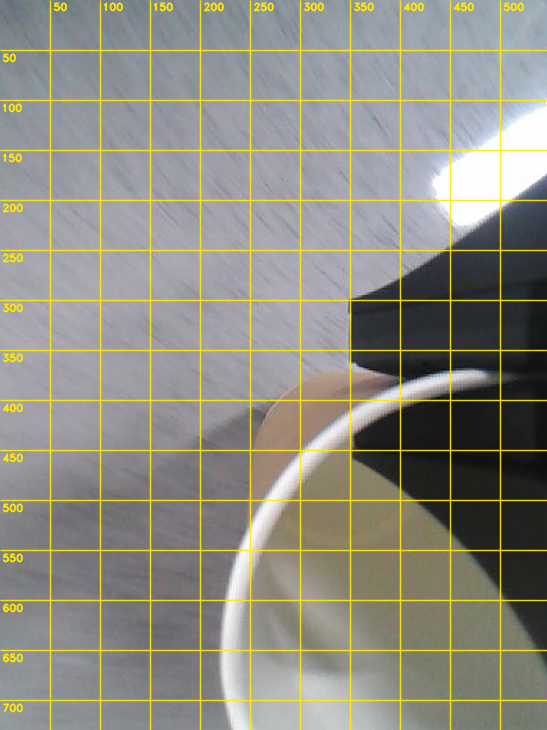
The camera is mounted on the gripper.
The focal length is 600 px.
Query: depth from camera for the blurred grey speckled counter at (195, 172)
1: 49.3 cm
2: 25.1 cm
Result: 2
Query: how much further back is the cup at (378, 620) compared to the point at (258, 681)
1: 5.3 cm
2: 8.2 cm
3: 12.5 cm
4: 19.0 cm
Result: 1
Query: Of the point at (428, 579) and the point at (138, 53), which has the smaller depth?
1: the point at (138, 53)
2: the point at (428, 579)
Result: 2
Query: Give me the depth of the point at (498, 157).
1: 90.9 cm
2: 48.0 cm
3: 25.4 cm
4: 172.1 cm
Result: 3
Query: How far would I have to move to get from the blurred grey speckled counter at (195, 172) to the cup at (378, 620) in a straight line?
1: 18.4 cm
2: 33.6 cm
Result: 1
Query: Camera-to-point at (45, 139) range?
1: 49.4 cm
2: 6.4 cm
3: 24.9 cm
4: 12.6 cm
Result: 3
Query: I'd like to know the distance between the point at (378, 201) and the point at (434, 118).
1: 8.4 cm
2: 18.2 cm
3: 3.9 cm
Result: 3
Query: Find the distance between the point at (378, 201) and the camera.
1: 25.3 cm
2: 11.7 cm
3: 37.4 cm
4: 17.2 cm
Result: 1
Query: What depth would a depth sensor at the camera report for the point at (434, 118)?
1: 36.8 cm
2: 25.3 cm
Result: 2
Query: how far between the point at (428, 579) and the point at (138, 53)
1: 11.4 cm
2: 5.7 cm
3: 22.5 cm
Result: 3
